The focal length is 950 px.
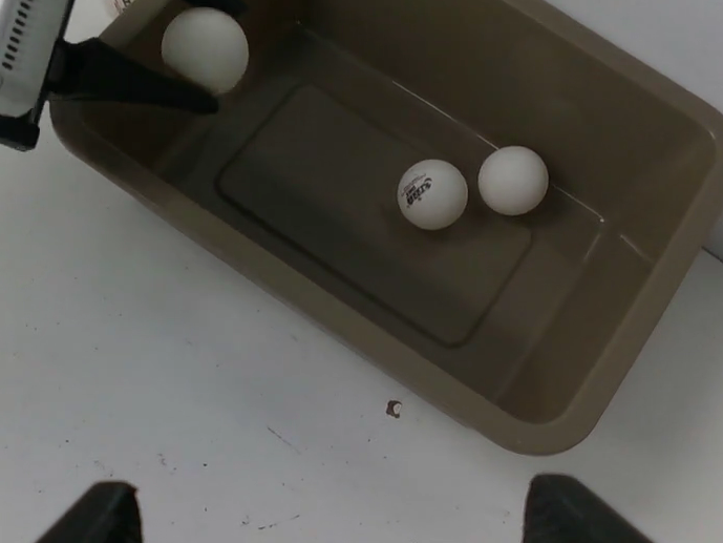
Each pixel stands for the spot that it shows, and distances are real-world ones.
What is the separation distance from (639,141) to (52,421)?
0.352 meters

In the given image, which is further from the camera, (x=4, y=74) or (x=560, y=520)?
(x=4, y=74)

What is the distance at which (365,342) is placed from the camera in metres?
0.437

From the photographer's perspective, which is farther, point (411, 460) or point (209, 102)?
point (411, 460)

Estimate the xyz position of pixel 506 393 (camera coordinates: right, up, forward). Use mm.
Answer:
(81, -68, 536)

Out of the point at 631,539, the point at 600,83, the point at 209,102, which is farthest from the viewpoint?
the point at 600,83

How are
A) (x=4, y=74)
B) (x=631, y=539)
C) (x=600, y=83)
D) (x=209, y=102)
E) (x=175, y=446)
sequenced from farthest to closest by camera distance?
(x=600, y=83)
(x=175, y=446)
(x=209, y=102)
(x=4, y=74)
(x=631, y=539)

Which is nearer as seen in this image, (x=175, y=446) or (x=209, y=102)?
(x=209, y=102)

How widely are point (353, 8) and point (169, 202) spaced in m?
0.209

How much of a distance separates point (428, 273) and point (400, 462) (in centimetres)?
11.5

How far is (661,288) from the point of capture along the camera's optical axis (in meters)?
0.471

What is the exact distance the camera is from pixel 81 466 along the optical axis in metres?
0.476

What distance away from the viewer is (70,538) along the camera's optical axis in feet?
0.318

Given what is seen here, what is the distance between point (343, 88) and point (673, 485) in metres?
0.305

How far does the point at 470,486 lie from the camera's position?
0.511 m

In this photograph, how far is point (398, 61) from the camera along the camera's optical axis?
600 mm

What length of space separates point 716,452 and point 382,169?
0.823 ft

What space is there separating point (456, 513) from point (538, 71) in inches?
9.77

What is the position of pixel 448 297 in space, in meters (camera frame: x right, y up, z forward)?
(0.050, -0.015, 0.556)

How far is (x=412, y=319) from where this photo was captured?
545mm

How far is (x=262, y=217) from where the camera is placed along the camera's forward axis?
55.6cm

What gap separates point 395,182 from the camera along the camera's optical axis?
58.3 centimetres

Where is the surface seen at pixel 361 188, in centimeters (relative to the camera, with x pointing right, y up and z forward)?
(0.0, 5.0, 57.7)
